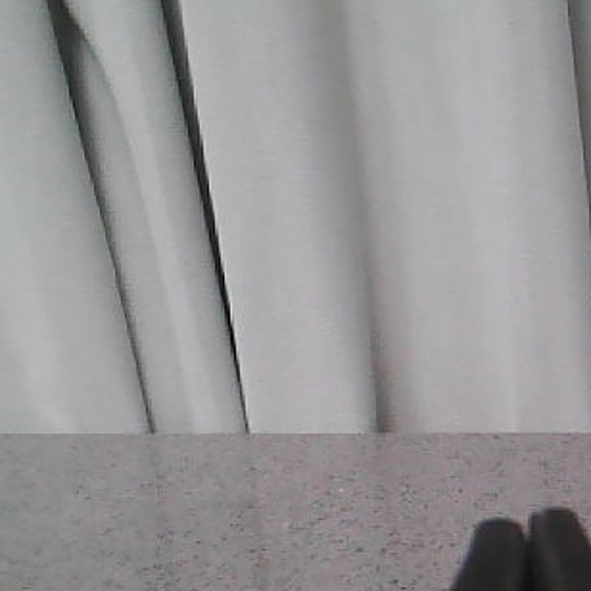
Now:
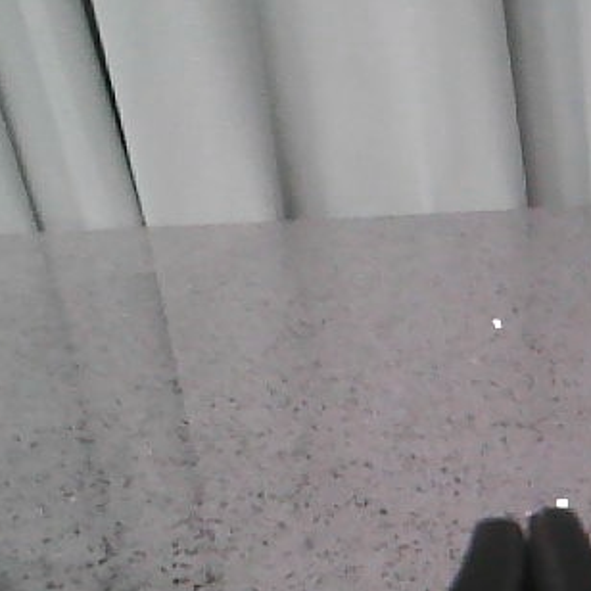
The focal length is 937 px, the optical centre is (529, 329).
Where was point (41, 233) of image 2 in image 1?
[152, 433]
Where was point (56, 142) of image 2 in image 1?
[174, 355]
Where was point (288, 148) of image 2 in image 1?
[385, 364]
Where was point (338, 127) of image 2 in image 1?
[432, 347]
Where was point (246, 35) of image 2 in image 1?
[353, 266]
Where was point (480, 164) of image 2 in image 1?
[565, 388]
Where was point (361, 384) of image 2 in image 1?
out of view
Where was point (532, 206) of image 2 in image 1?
out of view
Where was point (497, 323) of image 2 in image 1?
out of view
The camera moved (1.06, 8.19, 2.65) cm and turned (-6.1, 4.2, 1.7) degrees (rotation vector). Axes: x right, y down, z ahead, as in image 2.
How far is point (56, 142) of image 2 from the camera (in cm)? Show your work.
Same point in image 1: (174, 355)
Lens distortion: small
Corrected for the turn = (174, 355) rotated by (6.1, -4.2, -1.7) degrees = (92, 266)
Shift in y = 266 − 142 = 124 px
Pixels from centre = 266 − 329 = -63 px
Depth = (focal length × move down − pixels from centre × move ahead) ÷ shift = (937 × 8.19 − (-63) × 2.65) ÷ 124 = (7674.03 − (-166.95)) ÷ 124 = 7840.98 ÷ 124 = 63.2 cm
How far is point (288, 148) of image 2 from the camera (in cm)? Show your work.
Same point in image 1: (385, 364)
Lens distortion: small
Corrected for the turn = (385, 364) rotated by (6.1, -4.2, -1.7) degrees = (313, 269)
Shift in y = 269 − 148 = 121 px
Pixels from centre = 269 − 329 = -60 px
Depth = (focal length × move down − pixels from centre × move ahead) ÷ shift = (937 × 8.19 − (-60) × 2.65) ÷ 121 = (7674.03 − (-159)) ÷ 121 = 7833.03 ÷ 121 = 64.7 cm
